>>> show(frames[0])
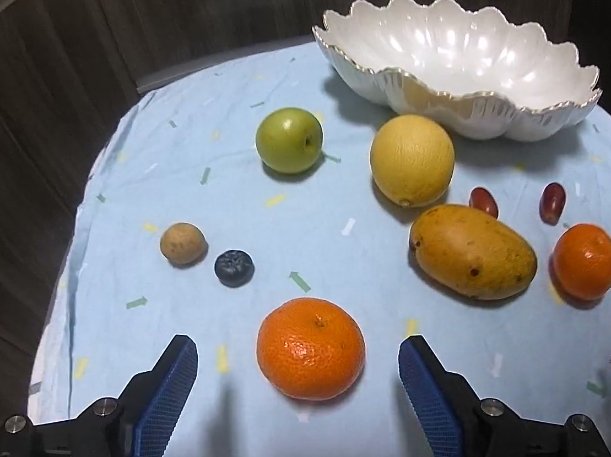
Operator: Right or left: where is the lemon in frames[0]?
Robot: right
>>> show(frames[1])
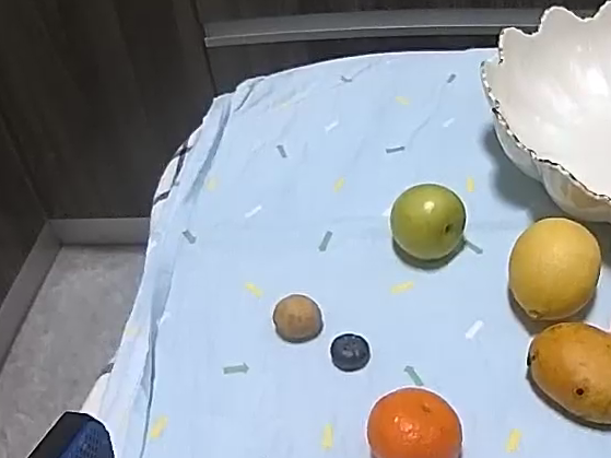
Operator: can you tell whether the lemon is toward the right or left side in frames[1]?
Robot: right
